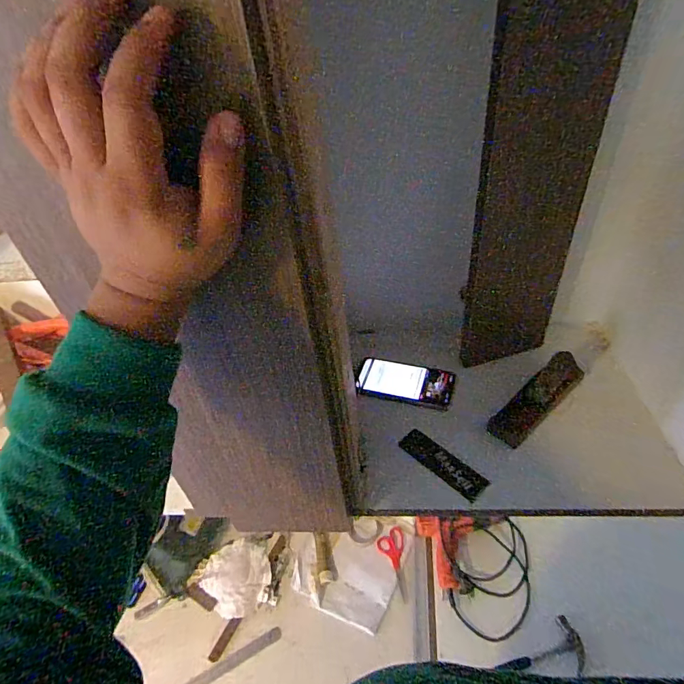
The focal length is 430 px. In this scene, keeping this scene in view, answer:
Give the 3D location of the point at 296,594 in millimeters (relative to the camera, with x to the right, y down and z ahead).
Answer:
(-115, 629, 1079)

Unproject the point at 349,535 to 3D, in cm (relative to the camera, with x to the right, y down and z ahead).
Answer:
(1.9, 51.4, 114.9)

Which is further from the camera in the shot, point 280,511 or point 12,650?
point 280,511

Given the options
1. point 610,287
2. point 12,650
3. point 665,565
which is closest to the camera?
point 12,650

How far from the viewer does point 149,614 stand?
1.08 meters

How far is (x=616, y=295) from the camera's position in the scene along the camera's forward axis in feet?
2.15

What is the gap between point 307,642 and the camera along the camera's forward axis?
101.7 cm

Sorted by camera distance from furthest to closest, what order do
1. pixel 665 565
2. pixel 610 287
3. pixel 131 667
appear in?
1. pixel 665 565
2. pixel 610 287
3. pixel 131 667

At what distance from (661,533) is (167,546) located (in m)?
1.10

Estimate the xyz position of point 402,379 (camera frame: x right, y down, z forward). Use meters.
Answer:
(0.105, 0.064, 0.749)

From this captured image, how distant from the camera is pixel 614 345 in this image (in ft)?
2.19

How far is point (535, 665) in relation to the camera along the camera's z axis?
0.90 meters

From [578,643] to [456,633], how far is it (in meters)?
0.24

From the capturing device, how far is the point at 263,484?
118.2 cm

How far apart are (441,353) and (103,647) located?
1.945ft

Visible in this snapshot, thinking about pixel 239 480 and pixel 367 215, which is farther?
pixel 239 480

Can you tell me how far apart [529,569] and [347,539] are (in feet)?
1.47

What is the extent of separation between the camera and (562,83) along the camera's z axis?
0.50 meters

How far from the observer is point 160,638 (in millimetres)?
1046

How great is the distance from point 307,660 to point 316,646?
0.106 ft

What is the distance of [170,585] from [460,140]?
119.1cm

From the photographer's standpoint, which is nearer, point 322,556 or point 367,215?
point 367,215

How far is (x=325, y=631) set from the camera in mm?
1030
